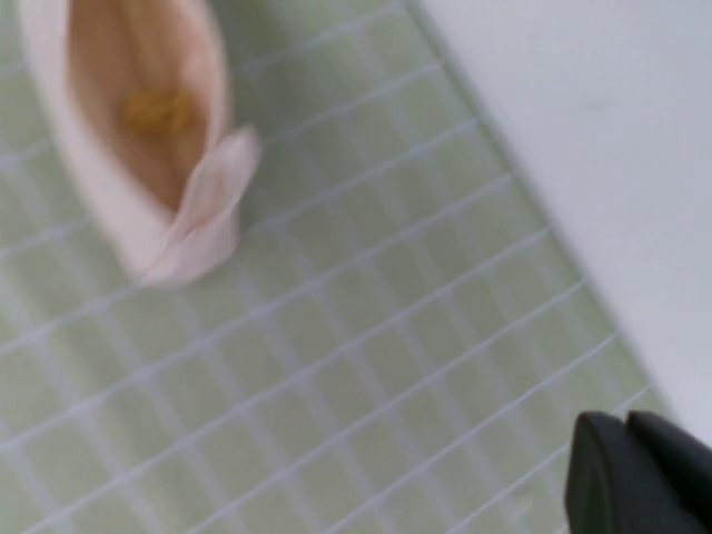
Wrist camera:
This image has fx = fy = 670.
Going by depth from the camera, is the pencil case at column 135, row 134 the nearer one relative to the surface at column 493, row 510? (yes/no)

Yes.

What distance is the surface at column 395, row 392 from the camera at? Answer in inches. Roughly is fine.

The estimated depth of the surface at column 395, row 392 from the camera is 18 in.

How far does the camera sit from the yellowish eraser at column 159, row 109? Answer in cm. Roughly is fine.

The camera is separated from the yellowish eraser at column 159, row 109 by 40 cm.

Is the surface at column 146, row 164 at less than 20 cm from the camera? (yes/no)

No.

